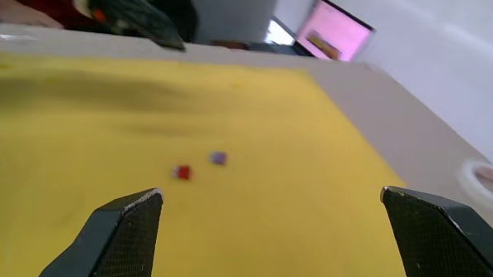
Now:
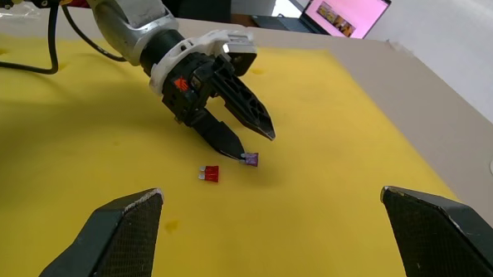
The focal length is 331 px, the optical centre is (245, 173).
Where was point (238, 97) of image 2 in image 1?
moved
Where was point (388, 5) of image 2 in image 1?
[370, 31]
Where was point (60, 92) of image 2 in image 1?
[53, 102]
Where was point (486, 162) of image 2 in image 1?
[450, 169]
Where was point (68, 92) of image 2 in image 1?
[60, 102]
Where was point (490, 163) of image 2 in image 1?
[455, 171]
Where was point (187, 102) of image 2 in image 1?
moved
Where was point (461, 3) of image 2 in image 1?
[437, 30]
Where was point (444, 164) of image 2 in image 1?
[408, 170]
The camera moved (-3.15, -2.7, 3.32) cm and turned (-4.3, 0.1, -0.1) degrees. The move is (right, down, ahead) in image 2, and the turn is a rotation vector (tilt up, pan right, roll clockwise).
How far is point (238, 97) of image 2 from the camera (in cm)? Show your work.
Same point in image 1: it moved, so can't triangulate
Estimated depth ≈ 27.3 cm
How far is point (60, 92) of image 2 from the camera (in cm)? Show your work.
Same point in image 1: (53, 102)
Lens distortion: small
Without the rotation = (53, 102) rotated by (4.3, -0.1, 0.1) degrees = (49, 75)
Shift in y = 75 - 92 = -17 px
Pixels from centre = 75 - 173 = -98 px
Depth = (focal length · move down - pixels from centre · move ahead) / shift = (331 · (-2.7) - (-98) · 3.32) / (-17) = (-893.7 - (-325.36)) / (-17) = -568.34 / (-17) = 33.4 cm
